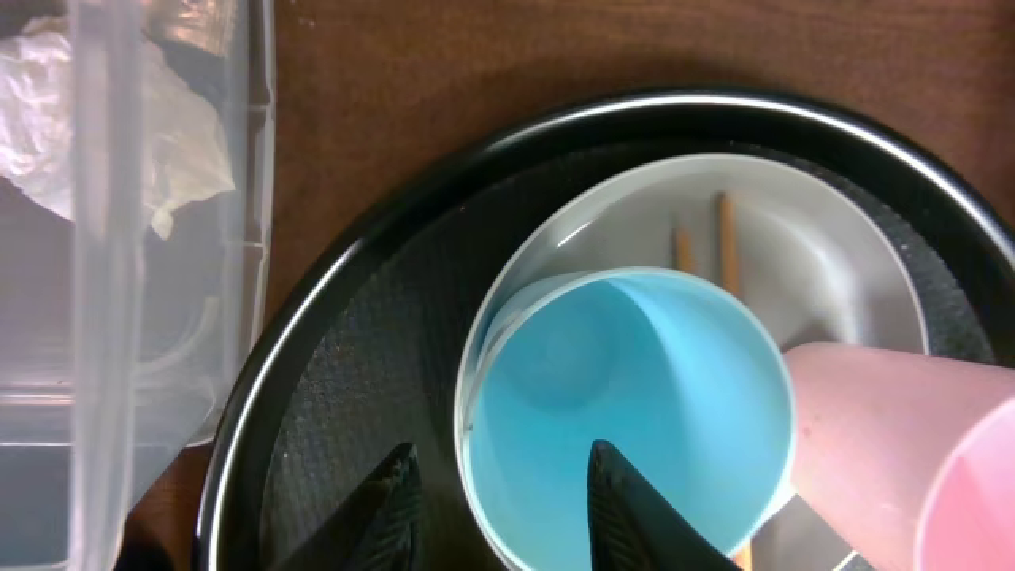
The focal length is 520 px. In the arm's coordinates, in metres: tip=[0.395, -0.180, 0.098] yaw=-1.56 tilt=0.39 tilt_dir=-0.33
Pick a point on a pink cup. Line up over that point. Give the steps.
Pink cup: pixel (904, 468)
Where the gripper would land: (472, 361)
Offset right in the picture ≈ 0.108 m
Offset up in the picture ≈ -0.016 m
Picture right, in the arm's axes = (cos(yaw), sin(yaw)) = (cos(-1.56), sin(-1.56)) = (0.011, -1.000)
Picture up, in the arm's axes = (-sin(yaw), cos(yaw)) = (1.000, 0.011)
Move = offset right · picture right + offset up · picture up = 0.108 · (0.011, -1.000) + (-0.016) · (1.000, 0.011) = (-0.015, -0.108) m
Target = tip + move = (0.395, -0.180) + (-0.015, -0.108) = (0.380, -0.288) m
Length of the move = √((-0.015)² + (-0.108)²) = 0.109 m
Lined up to begin with (within 0.02 m)? 0.109 ≥ 0.02, so no
